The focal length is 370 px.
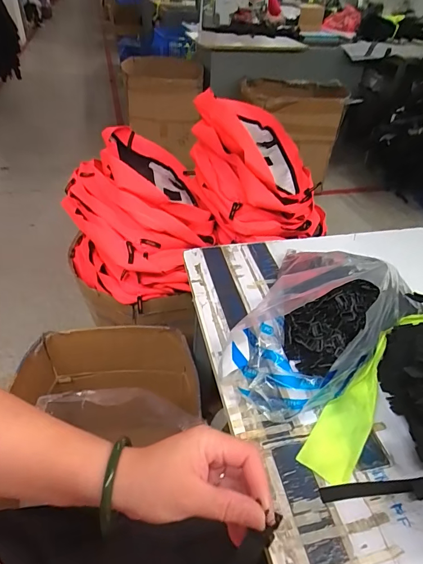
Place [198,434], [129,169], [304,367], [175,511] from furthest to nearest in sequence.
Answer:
[129,169], [304,367], [198,434], [175,511]

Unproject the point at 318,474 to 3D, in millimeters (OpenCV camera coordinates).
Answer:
(120, 216, 420)

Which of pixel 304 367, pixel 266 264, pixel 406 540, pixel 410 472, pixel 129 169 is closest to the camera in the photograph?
pixel 406 540

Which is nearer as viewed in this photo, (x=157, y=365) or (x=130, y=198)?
(x=130, y=198)

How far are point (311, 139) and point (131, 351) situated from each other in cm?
223.4

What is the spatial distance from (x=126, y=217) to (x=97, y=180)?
0.409 ft

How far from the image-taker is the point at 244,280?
679 millimetres

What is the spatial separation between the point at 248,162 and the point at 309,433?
619 millimetres

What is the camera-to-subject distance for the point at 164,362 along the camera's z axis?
1.089 m

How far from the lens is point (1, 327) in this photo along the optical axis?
5.671 feet

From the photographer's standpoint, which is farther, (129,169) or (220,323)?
(129,169)

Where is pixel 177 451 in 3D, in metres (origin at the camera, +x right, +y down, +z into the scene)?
(-0.026, 0.130, 0.287)

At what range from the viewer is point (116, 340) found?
99.8 centimetres

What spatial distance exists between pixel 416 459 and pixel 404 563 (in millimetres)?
116

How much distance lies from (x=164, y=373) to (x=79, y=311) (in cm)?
79.1

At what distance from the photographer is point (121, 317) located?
3.361ft

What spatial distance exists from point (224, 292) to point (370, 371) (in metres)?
0.263

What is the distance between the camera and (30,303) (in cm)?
181.3

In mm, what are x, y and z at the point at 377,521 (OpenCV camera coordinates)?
(172, 249, 390)

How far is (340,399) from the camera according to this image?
494 mm

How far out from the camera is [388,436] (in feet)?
1.526

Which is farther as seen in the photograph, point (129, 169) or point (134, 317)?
point (134, 317)

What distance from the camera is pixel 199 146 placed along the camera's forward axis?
1.013m
